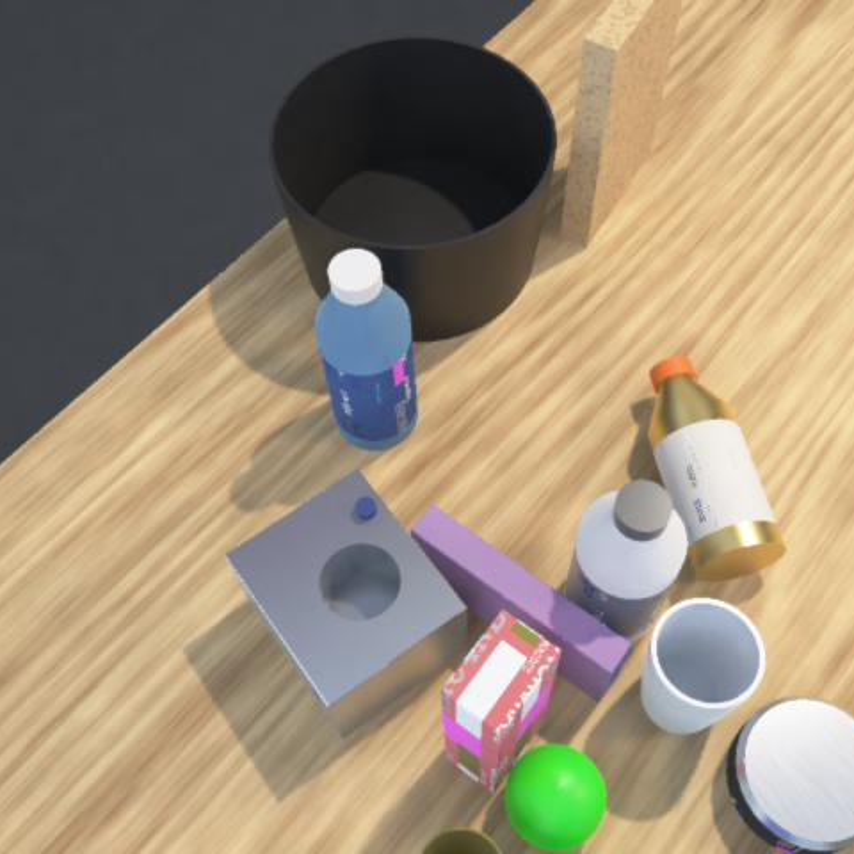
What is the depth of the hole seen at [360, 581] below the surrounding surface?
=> 45 mm
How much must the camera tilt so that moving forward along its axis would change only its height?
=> 29 deg
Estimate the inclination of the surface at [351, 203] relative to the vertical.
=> 90 deg
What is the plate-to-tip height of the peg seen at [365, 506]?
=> 6 mm
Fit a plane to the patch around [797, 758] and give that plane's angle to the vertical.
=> 90 deg
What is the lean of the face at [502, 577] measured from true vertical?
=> 90 deg
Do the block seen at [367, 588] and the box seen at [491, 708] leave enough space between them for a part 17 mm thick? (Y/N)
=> Y
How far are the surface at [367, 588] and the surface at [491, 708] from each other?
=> 173 mm
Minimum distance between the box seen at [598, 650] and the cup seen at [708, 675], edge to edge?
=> 9 mm
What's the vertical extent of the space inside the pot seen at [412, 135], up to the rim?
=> 114 mm
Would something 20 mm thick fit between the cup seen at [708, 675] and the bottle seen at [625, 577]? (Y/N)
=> N
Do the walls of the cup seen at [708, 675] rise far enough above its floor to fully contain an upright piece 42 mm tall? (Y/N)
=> Y
